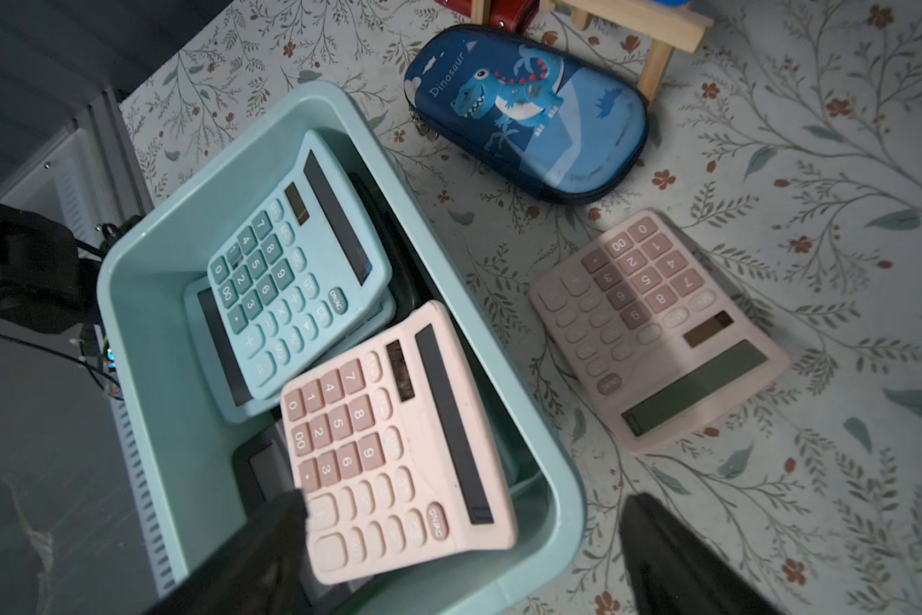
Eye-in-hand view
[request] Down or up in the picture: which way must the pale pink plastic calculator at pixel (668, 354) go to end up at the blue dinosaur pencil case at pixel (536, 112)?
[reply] up
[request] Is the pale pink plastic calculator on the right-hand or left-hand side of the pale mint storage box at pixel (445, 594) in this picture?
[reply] right
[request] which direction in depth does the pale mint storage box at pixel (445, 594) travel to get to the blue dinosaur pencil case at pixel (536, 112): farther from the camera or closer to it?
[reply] farther
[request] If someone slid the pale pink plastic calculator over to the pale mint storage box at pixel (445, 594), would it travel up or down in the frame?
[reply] down
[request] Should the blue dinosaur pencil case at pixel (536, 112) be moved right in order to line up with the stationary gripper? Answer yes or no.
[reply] No.
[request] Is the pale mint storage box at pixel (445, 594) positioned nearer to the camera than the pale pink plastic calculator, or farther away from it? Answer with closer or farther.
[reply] closer
